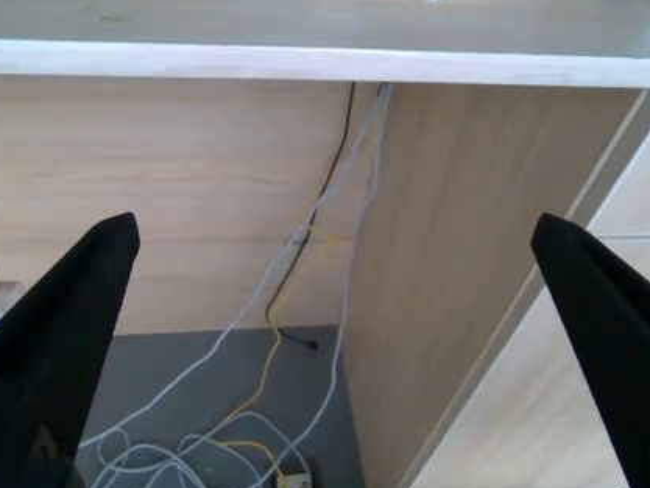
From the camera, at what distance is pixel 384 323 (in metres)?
0.898

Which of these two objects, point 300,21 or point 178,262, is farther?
point 178,262

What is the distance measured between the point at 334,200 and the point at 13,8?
746 mm

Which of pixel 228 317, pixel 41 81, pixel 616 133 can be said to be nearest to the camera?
pixel 616 133

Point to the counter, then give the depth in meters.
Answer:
(116, 22), 0.272 meters

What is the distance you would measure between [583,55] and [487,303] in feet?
1.002

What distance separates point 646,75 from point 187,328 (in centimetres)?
109.0

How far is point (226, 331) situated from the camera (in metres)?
1.244

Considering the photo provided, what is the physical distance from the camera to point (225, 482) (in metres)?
1.031

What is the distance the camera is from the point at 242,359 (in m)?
1.201

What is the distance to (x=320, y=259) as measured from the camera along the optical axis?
1116mm

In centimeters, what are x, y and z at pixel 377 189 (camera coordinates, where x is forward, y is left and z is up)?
(91.1, -9.7, 9.2)

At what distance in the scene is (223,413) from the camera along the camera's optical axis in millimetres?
1115

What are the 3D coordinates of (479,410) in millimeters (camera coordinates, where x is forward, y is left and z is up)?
(631, -189, -204)

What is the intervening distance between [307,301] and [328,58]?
0.970m

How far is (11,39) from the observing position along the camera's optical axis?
245 millimetres

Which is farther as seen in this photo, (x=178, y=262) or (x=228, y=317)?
(x=228, y=317)

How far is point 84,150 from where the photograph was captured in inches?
33.53
